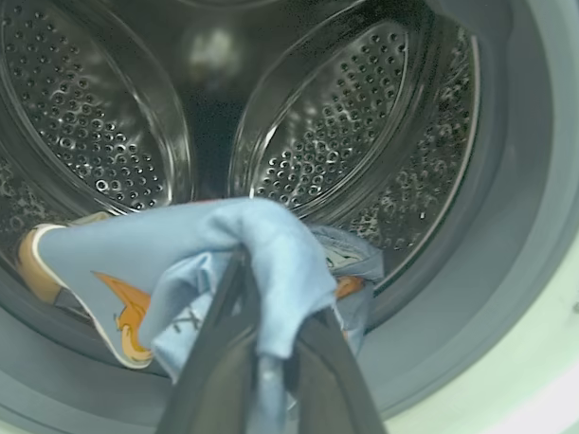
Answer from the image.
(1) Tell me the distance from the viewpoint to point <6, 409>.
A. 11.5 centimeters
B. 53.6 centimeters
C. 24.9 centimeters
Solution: C
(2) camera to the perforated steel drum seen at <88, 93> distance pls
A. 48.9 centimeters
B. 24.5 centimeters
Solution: A
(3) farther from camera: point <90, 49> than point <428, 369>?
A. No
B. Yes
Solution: B
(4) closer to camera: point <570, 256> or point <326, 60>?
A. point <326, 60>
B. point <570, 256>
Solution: B
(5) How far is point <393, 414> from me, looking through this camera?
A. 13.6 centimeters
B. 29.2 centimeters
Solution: B
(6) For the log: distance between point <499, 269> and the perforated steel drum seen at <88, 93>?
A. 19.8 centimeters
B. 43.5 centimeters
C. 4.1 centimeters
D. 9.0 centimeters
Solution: B
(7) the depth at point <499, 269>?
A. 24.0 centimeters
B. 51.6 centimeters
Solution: A
